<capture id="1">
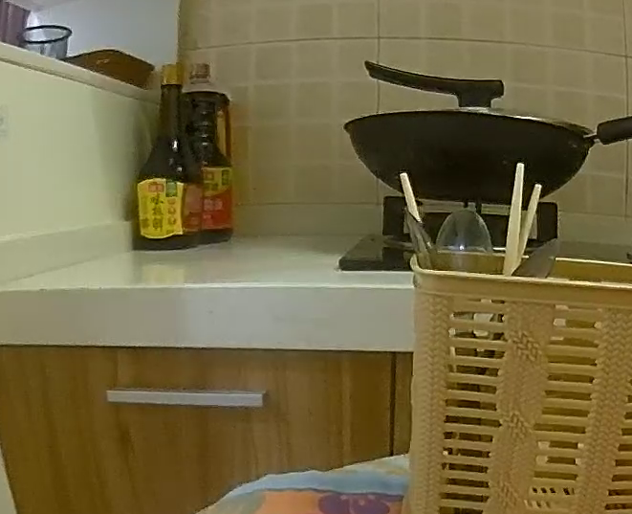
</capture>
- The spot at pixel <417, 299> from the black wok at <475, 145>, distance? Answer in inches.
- 15.7 in
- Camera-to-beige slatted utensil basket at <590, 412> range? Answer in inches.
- 9.5 in
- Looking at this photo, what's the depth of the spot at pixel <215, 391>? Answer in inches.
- 18.4 in
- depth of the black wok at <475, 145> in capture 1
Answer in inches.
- 24.0 in
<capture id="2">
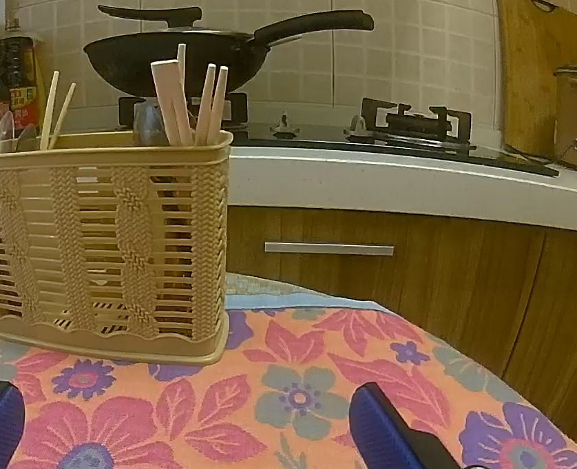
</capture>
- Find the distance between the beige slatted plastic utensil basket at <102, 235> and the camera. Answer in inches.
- 9.3 in
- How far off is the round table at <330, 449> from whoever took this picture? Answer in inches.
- 8.2 in
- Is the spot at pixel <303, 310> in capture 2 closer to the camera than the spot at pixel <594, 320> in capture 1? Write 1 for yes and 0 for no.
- 0
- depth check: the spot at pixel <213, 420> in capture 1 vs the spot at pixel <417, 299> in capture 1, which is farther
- the spot at pixel <213, 420> in capture 1
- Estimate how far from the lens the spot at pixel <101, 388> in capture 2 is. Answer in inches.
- 9.1 in
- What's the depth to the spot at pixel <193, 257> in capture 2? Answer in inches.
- 9.7 in
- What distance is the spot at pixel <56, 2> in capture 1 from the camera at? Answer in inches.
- 40.8 in
